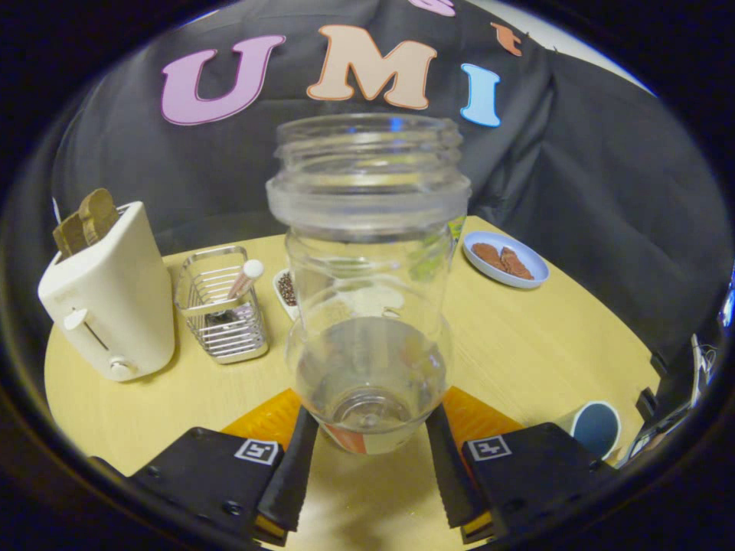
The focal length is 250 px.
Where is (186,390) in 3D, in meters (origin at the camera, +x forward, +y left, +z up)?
(0.175, 0.183, -0.129)

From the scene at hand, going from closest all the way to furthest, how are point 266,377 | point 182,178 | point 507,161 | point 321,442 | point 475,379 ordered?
point 321,442
point 266,377
point 475,379
point 182,178
point 507,161

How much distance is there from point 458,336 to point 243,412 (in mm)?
269

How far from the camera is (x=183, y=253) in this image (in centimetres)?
37.9

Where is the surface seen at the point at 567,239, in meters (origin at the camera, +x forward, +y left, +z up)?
(0.794, -0.833, 0.183)

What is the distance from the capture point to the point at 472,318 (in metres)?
0.333

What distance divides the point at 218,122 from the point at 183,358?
0.538 metres

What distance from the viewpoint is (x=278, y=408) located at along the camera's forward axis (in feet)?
0.325

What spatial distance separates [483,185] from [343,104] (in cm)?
56.7

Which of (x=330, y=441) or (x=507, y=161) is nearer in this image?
(x=330, y=441)

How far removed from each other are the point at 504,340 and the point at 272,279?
34.2cm

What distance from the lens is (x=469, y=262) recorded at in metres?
0.479

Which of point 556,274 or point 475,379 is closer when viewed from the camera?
point 475,379

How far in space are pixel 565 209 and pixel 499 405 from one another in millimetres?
1006

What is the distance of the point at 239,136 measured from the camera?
0.421 meters

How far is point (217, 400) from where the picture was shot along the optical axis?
177mm

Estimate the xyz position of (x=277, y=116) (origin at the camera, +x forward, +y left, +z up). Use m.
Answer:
(0.427, 0.205, 0.412)

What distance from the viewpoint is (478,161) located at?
702 millimetres

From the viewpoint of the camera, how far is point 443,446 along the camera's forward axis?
2.77 inches

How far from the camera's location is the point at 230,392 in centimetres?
18.9

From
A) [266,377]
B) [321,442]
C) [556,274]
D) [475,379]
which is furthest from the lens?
[556,274]

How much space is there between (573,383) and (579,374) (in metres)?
0.023

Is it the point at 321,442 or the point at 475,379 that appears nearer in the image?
the point at 321,442
